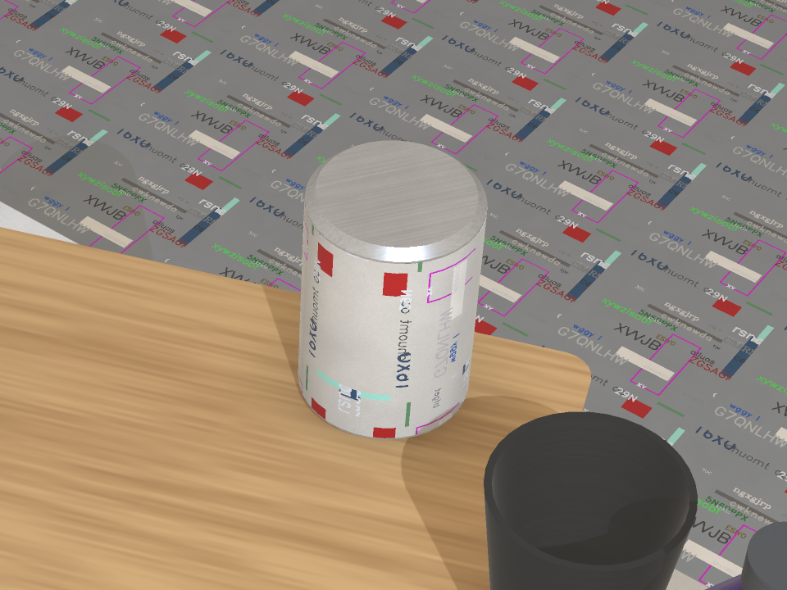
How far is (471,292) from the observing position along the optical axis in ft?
3.181

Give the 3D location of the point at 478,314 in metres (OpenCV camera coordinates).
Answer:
(0.086, 0.019, 2.395)

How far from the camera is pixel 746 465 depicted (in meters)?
2.262

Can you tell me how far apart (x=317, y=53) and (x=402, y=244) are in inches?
70.11

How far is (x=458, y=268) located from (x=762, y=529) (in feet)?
0.744

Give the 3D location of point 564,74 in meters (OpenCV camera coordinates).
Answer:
(0.194, -0.250, 2.689)

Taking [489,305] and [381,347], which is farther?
[489,305]

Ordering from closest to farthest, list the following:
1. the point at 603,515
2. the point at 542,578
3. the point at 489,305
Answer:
the point at 542,578 < the point at 603,515 < the point at 489,305

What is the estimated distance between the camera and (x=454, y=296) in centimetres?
95.7

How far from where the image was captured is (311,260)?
0.958m

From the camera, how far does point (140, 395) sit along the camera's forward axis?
1018mm

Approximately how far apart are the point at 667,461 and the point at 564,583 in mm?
68

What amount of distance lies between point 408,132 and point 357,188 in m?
1.649

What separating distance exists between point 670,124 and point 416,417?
168.3 cm

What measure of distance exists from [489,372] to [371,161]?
0.124 meters

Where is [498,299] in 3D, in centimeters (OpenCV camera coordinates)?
(10.7, 0.5, 241.2)

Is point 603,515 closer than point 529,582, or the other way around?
point 529,582

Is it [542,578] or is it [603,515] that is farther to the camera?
[603,515]

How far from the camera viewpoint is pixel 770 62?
8.943ft

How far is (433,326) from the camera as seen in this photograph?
3.154 ft

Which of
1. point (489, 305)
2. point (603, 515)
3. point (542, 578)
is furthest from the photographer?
point (489, 305)

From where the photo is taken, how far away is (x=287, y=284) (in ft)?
7.912

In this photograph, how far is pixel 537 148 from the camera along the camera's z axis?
101.99 inches
